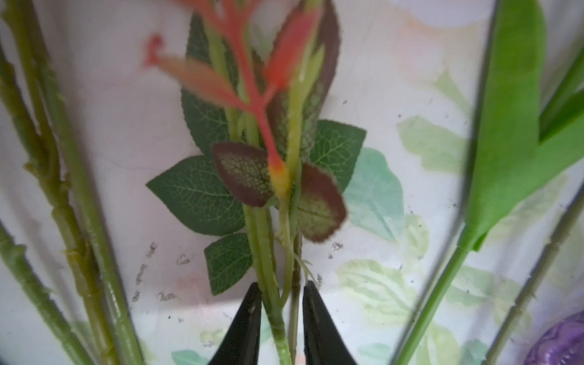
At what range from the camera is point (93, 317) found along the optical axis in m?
0.090

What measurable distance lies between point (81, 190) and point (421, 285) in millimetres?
162

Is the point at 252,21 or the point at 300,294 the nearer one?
the point at 252,21

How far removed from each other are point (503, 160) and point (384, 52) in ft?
0.207

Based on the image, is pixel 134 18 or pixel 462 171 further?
pixel 462 171

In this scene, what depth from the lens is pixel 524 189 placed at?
0.291 ft

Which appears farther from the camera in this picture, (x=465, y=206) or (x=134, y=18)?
(x=465, y=206)

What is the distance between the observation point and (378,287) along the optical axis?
111 millimetres

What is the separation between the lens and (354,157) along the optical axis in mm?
89

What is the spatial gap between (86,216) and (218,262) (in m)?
0.055

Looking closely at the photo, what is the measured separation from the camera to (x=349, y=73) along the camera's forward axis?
84 millimetres

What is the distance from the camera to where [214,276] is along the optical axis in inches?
3.80

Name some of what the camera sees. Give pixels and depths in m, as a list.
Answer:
- thin green stem (272,306): 0.093 m

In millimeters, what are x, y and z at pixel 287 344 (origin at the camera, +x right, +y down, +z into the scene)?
(-3, 76, 106)

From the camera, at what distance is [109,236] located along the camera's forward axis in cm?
8.7

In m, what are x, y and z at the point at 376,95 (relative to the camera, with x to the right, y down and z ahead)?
(0.035, -0.034, 0.088)

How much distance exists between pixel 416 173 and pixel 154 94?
115 mm

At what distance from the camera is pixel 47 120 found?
0.068m
